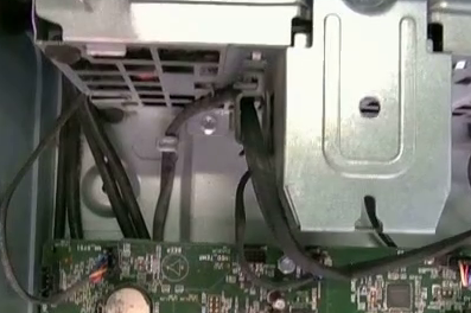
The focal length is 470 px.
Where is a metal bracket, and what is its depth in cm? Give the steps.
Position in the image: (364, 116)
Edges: (281, 79), (450, 82)
Size in the image = √((450 − 281)² + (82 − 79)²) = 169 px
Real size ≈ 4.9 cm
Distance = focal length × real size / size in the image = 470 × 4.9 / 169 = 13.6 cm
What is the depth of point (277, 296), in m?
0.21
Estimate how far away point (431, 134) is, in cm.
13.5
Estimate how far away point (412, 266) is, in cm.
21.7
